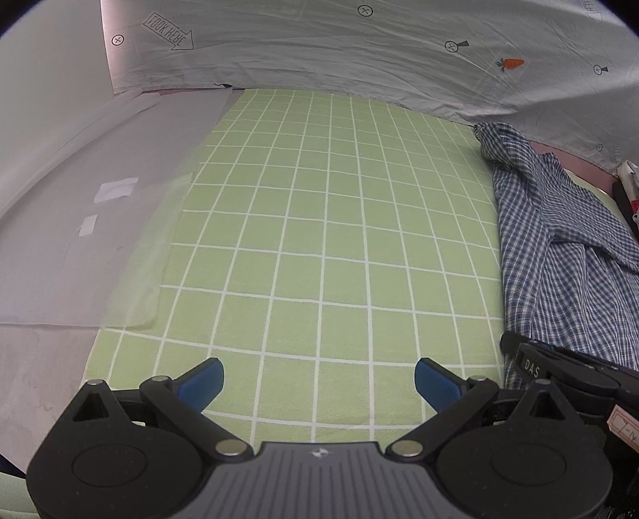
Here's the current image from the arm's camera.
Query: Camera-wise, the spot at pixel [312, 345] or the spot at pixel [507, 253], which is closer? Answer in a sentence.
Result: The spot at pixel [312, 345] is the nearer one.
Query: camera to the spot at pixel [93, 292] distance pls
I need it in cm. Tell me briefly.
Result: Somewhere near 20.8 centimeters.
Query: From where this photo was taken, how far away is the spot at pixel [391, 256] in cm? Tell me briefly.
Result: Around 26.6 centimeters.
Query: Straight-line distance, the spot at pixel [93, 292] to the spot at pixel [156, 319] in cm? Tell me briefly.
Result: Looks like 7.7 centimeters.
